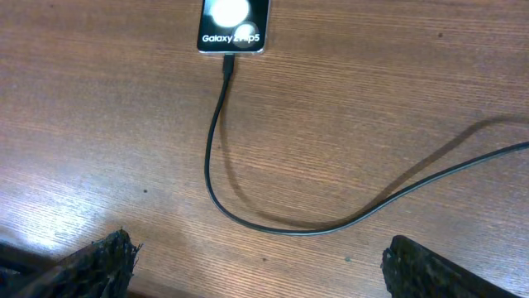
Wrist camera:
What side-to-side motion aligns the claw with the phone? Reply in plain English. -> 29 mm to the left, more or less.
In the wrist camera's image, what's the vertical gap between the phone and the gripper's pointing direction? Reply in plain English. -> 76 mm up.
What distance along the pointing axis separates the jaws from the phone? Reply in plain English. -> About 225 mm along the axis.
